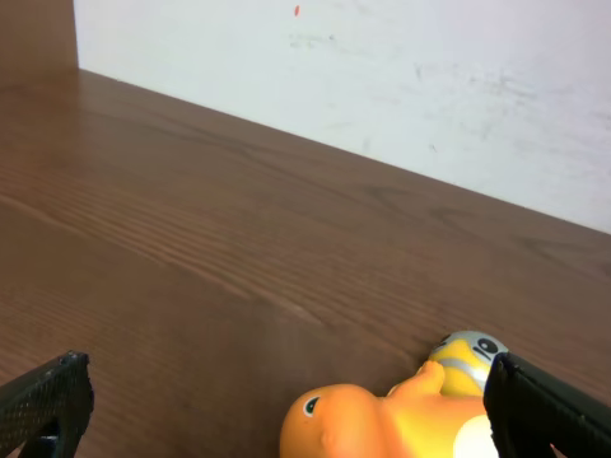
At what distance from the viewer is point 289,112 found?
2.061 feet

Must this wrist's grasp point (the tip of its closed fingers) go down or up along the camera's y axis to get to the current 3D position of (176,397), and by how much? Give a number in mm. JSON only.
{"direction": "down", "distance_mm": 74}

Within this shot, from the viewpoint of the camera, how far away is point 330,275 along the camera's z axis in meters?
0.391

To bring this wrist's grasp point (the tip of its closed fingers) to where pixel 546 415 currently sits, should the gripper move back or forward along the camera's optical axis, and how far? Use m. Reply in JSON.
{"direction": "back", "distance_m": 0.023}

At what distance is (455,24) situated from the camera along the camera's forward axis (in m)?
0.514

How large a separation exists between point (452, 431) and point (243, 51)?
0.560m

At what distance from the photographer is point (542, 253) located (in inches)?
19.95

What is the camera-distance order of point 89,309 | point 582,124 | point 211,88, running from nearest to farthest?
point 89,309
point 582,124
point 211,88

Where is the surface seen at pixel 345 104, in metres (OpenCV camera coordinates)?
(0.056, -0.178, 0.599)

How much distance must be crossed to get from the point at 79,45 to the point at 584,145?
30.47 inches

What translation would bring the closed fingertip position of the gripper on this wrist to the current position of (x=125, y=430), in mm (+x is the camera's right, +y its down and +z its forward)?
(-99, 84, 140)

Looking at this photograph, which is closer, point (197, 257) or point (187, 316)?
point (187, 316)

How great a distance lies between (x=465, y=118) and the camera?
0.565 metres

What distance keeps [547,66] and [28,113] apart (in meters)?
0.658

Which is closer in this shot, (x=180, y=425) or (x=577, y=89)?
(x=180, y=425)

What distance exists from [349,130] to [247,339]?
397 millimetres

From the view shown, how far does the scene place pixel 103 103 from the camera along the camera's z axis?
23.42 inches

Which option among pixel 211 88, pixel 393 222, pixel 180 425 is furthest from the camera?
pixel 211 88

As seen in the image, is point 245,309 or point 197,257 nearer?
point 245,309

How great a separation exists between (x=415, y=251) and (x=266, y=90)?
337 mm

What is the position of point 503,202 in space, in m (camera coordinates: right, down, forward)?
(0.279, -0.037, 0.598)

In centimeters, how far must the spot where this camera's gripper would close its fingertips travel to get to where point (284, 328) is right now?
23.6

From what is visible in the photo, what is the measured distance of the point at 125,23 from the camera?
630 millimetres

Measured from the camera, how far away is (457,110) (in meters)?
0.562

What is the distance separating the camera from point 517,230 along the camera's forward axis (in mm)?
540

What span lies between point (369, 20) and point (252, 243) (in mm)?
341

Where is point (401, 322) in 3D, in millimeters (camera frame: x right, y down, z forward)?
(82, 81, 361)
